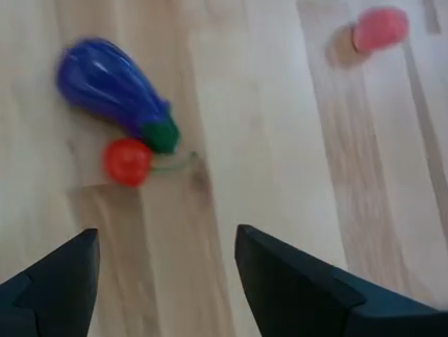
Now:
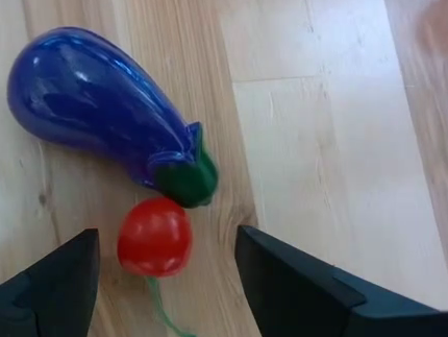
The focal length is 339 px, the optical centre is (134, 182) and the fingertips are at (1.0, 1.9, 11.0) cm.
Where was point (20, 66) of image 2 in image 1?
[64, 61]
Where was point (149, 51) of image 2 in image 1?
[141, 51]
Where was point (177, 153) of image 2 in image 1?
[155, 116]
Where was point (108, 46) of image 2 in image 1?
[116, 49]
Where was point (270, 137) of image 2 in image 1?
[219, 114]
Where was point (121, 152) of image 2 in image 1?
[121, 114]
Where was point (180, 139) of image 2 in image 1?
[157, 107]
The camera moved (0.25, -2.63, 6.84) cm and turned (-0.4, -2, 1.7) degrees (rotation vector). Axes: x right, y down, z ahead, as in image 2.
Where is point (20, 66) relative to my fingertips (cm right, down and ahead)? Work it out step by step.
Match in image 1: (64, 61)
Lens distortion: small
Corrected for the turn = (64, 61) rotated by (0.4, 2, -1.7) degrees = (73, 61)
Shift in x = 73 - 20 = 53 px
Pixels from centre = 73 - 134 = -61 px
Depth = (focal length · move right - pixels from centre · move ahead) / shift = (339 · 0.25 - (-61) · 6.84) / 53 = (84.75 - (-417.24)) / 53 = 501.99 / 53 = 9.5 cm
Right of the camera = (x - centre x) · depth / focal length = (20 - 134) · 9.5 / 339 = -3.2 cm
Down from the camera = (y - centre y) · depth / focal length = (66 - 182) · 9.5 / 339 = -3.3 cm
From the fingertips = (right, down, depth) - fingertips = (-3.2, -3.3, 9.5) - (1.0, 1.9, 11.0) = (-4.2, -5.2, -1.5) cm
Between the fingers? no
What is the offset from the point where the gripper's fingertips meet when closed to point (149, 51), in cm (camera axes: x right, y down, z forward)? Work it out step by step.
Match in image 1: (141, 51)
Lens distortion: small
Corrected for the turn = (141, 51) rotated by (0.4, 2, -1.7) degrees = (149, 48)
Shift in y = 48 - 51 = -3 px, too small to triangulate
Depth ≈ 13.2 cm
Right of the camera = (x - centre x) · depth / focal length = (149 - 134) · 13.2 / 339 = 0.6 cm
Down from the camera = (y - centre y) · depth / focal length = (51 - 182) · 13.2 / 339 = -5.1 cm
From the fingertips = (right, down, depth) - fingertips = (0.6, -5.1, 13.2) - (1.0, 1.9, 11.0) = (-0.4, -7.0, 2.2) cm
Between the fingers? no
